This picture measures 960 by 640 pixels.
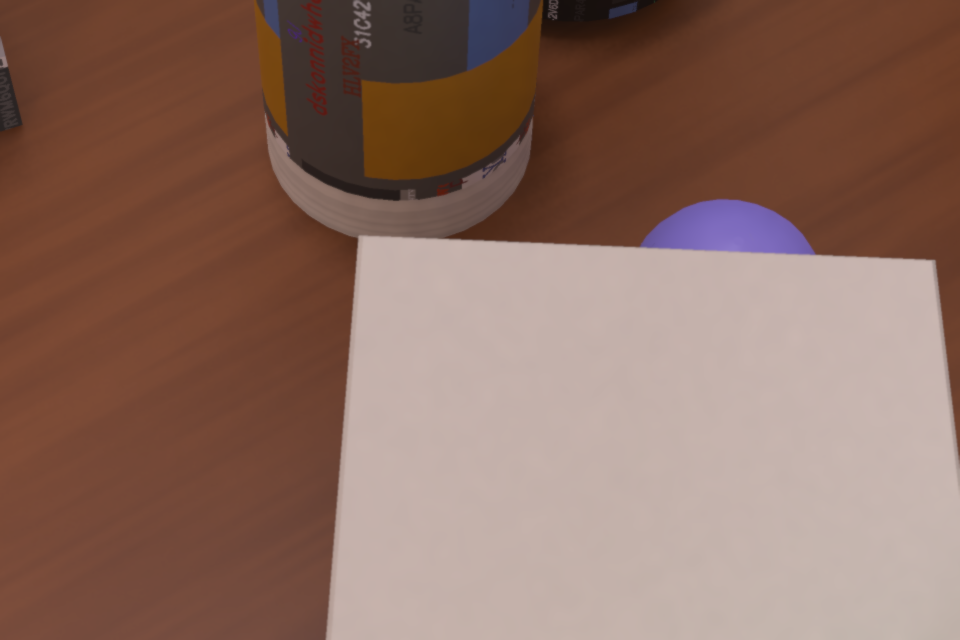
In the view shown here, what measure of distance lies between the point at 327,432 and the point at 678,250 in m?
0.093

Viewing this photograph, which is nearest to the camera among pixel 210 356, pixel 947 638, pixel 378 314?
pixel 947 638

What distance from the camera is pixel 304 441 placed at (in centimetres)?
39.1

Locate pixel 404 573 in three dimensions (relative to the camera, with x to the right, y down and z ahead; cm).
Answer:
(-1.1, 3.8, 29.8)

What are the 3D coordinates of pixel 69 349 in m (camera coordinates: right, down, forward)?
(-0.083, 0.006, 0.401)

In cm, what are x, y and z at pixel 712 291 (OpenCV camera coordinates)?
(3.8, -0.5, 32.8)

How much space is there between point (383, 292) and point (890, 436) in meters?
0.085

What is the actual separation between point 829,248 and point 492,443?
0.136m

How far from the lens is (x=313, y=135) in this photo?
0.397 metres

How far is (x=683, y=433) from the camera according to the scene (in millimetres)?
313

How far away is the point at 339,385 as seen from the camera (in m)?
0.398

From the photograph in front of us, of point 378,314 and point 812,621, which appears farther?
point 378,314

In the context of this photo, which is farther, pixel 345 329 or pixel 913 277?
pixel 345 329

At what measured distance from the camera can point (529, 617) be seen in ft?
0.966

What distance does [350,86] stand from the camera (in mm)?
378

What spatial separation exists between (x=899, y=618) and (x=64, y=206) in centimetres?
20.7

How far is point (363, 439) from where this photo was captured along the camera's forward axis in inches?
12.22

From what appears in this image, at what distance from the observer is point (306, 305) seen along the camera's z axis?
40.9 centimetres

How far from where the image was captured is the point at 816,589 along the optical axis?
0.298 m

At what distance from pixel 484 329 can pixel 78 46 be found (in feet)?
0.544

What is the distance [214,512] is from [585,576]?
107mm

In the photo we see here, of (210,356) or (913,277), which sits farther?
(210,356)

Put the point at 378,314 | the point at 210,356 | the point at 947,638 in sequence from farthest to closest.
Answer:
the point at 210,356 > the point at 378,314 > the point at 947,638
